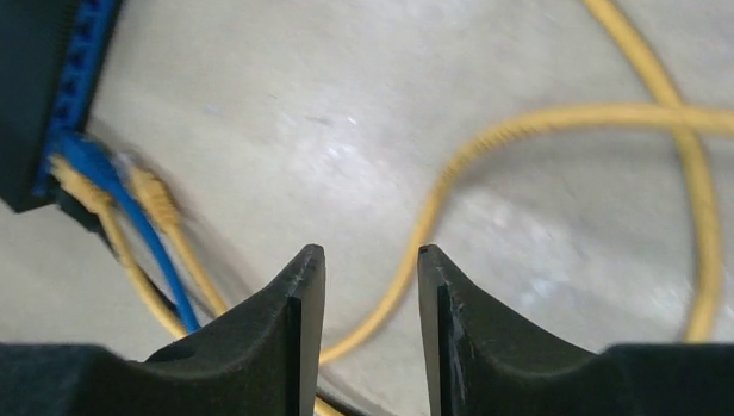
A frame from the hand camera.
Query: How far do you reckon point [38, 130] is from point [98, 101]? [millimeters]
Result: roughly 29 millimeters
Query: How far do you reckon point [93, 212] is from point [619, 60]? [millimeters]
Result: roughly 235 millimeters
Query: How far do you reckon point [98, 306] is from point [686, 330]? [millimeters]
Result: roughly 295 millimeters
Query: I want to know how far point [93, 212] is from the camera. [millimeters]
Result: roughly 251 millimeters
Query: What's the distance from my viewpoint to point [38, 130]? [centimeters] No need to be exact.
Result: roughly 23 centimeters
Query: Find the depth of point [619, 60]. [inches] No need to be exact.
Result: roughly 6 inches
